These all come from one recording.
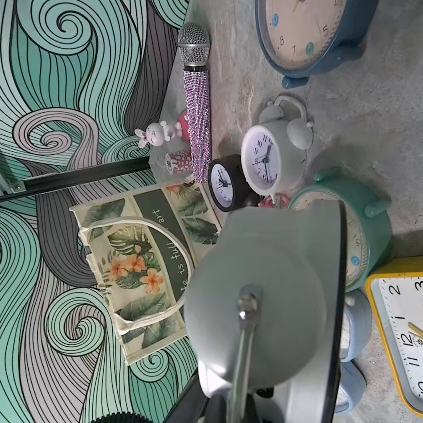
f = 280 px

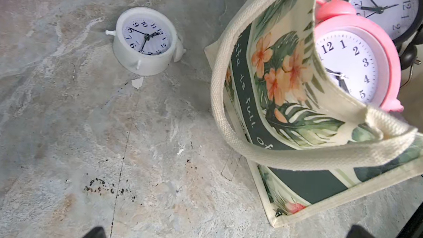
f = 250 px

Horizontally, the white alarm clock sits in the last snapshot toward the left.
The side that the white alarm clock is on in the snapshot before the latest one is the right.
